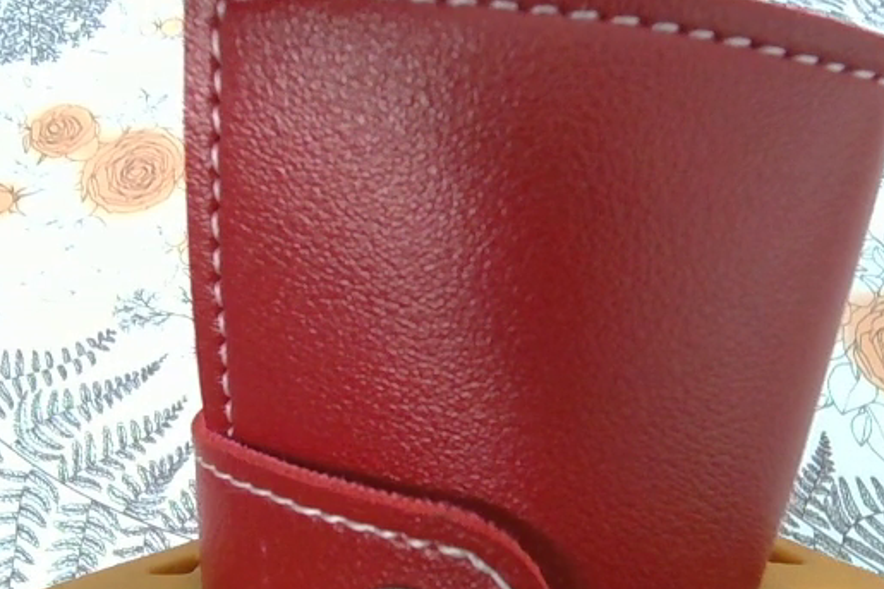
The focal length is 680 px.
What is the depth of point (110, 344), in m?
0.237
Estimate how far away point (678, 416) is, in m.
0.056
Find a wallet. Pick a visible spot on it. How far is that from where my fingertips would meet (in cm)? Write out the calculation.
Where the fingertips would meet: pixel (469, 564), depth ≈ 9.4 cm
Wallet: pixel (529, 215), depth ≈ 5.1 cm
Ahead = object depth − fingertip depth = 5.1 − 9.4 = -4.3 cm
Right of the fingertips ≈ 0.4 cm
Down from the fingertips ≈ -4.2 cm
Total distance = √(ahead² + right² + down²) = √((-4.3)² + 0.4² + (-4.2)²) = 6.0 cm
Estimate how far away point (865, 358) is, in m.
0.226
